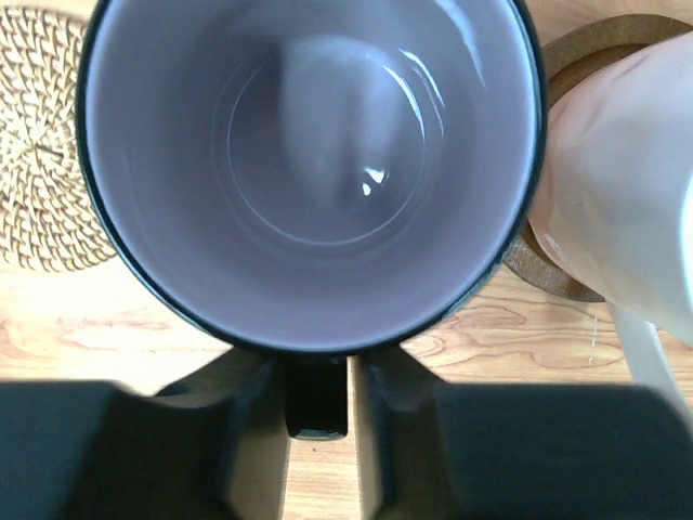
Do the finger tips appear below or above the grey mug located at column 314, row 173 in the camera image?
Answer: below
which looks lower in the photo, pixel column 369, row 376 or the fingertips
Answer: pixel column 369, row 376
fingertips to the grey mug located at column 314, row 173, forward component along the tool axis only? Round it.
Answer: 0.02 metres
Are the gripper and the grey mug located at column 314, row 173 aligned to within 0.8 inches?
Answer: no
